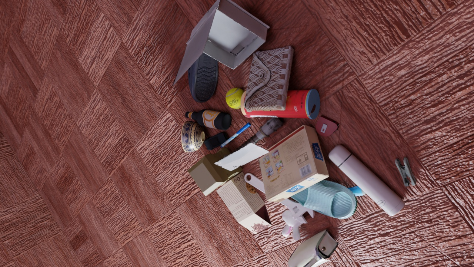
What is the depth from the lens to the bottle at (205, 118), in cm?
117.8
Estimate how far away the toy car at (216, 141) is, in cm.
120.5
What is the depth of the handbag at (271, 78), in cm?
93.6
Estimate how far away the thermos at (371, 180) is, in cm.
90.6
